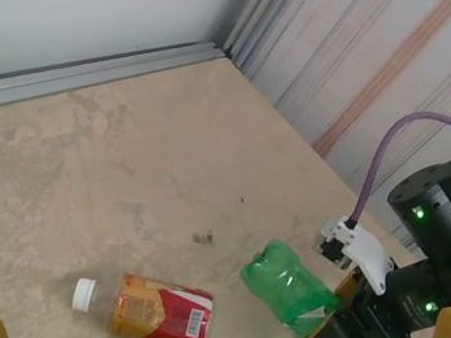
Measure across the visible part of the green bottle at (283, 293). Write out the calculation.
Real span ≈ 5.2 cm
Edges: (270, 307), (307, 271)
Span in pixels = √((307 − 270)² + (307 − 271)²) = 52 px
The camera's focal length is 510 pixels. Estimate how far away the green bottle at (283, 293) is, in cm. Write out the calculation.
Depth = focal length × real span ÷ span in pixels = 510 × 5.2 ÷ 52 = 51.0 cm
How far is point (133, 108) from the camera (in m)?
0.723
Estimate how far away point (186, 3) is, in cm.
88.6
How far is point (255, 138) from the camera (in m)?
0.807
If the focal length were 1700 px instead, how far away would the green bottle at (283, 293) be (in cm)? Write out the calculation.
Depth = focal length × real span ÷ span in pixels = 1700 × 5.2 ÷ 52 = 170.0 cm
